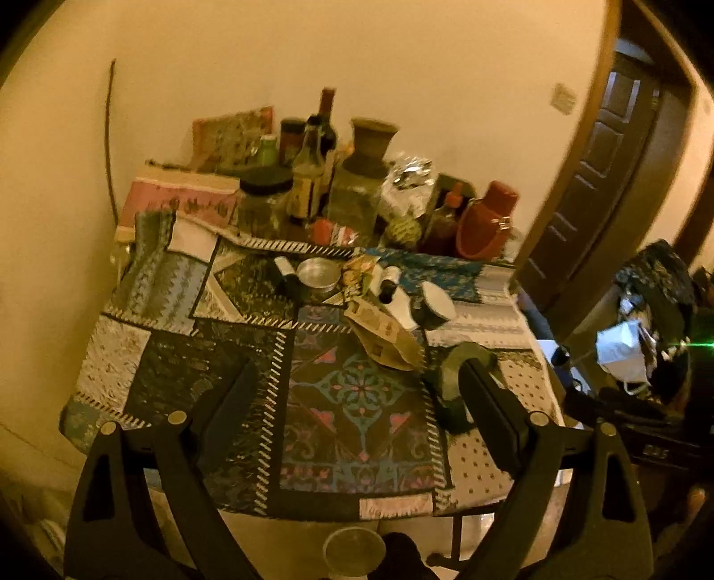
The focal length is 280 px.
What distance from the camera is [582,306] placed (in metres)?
1.272

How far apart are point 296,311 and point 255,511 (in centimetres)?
27.7

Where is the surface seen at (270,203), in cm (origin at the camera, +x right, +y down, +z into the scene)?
(-13.4, -12.8, 39.2)

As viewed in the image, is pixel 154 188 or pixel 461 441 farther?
pixel 154 188

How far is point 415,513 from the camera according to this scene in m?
0.219

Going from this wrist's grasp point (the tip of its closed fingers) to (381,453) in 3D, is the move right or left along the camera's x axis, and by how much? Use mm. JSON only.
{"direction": "right", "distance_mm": 28}

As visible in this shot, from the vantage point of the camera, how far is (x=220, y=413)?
7.4 cm

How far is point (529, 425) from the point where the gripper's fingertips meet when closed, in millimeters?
85

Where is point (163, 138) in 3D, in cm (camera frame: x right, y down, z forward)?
(-56.6, -43.5, 56.1)

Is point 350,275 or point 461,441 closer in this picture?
point 461,441

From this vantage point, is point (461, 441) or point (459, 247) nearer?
point (461, 441)

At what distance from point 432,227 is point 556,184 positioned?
0.608 meters

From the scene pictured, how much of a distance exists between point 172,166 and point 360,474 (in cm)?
63.3

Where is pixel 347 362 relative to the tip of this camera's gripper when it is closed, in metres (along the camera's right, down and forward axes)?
(-0.013, 0.064, 0.218)

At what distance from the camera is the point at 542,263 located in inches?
61.91

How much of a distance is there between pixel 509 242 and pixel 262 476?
0.909 metres

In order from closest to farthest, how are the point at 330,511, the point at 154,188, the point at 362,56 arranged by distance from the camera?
the point at 330,511
the point at 154,188
the point at 362,56

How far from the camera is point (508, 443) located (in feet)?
0.215

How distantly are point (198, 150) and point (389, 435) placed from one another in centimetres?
77.0

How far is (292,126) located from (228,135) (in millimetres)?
211

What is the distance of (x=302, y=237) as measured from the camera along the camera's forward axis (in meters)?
0.457

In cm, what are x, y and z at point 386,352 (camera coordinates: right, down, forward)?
(3.6, 8.1, 33.1)

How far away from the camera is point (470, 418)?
0.946 feet

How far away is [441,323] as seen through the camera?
0.389 metres

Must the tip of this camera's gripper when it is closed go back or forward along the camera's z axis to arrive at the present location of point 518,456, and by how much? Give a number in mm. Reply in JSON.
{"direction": "back", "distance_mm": 71}

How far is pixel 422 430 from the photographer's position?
294 mm

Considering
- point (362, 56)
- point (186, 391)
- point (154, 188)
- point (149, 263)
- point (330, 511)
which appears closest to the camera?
point (330, 511)
